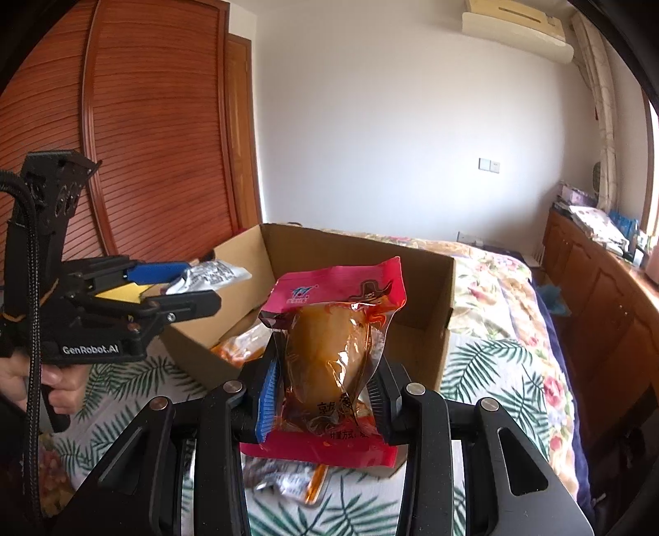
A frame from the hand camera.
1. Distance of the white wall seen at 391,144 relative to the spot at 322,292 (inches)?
74.2in.
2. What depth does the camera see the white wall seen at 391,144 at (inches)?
65.7in.
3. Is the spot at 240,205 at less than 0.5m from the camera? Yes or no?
No.
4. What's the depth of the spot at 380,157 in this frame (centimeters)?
175.2cm.
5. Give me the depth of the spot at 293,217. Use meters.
2.327m.
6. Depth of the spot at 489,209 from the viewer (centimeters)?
158.9cm.
